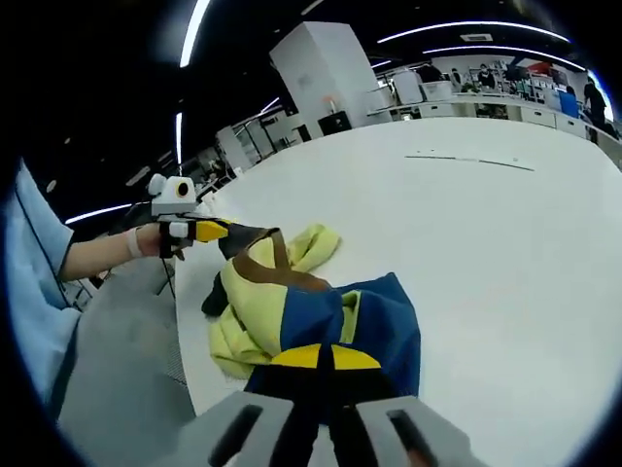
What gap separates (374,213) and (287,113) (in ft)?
11.598

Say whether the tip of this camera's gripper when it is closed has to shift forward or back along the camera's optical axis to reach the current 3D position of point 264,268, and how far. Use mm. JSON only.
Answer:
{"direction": "forward", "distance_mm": 49}

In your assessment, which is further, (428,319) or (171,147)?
(171,147)

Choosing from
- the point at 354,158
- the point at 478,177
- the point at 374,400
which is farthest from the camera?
the point at 354,158

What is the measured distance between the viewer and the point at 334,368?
84 millimetres

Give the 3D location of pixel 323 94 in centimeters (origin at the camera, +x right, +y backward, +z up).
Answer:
(2.7, -227.4, 212.6)

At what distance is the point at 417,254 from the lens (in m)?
0.187

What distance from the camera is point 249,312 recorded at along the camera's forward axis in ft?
0.476

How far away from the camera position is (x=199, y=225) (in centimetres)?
24.3

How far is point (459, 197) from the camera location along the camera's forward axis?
0.227 m

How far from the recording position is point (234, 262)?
18.9 cm

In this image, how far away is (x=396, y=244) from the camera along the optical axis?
0.211 meters

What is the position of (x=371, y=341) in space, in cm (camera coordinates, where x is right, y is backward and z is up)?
(3.3, -12.0, -6.1)

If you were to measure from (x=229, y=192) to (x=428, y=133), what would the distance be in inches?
39.08

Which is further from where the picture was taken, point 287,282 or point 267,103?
point 267,103

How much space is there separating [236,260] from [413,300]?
0.543 feet

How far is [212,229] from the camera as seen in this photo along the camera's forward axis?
0.815 feet

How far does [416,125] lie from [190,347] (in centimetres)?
94.8

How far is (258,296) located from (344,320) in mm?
68

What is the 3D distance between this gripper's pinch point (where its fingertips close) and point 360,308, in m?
0.022

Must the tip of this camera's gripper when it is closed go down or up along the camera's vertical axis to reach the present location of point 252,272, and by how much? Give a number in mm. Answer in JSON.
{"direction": "up", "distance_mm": 33}

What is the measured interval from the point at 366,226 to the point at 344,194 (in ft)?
0.430

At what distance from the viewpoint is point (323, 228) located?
0.834 ft

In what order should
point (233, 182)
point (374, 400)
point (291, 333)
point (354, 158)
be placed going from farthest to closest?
point (233, 182) → point (354, 158) → point (291, 333) → point (374, 400)

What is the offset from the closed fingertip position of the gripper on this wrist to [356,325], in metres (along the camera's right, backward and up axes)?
(0.013, -0.007, 0.001)

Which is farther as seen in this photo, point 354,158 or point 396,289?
point 354,158

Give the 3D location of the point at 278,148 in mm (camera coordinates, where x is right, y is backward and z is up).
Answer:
(-1180, -5107, 2746)
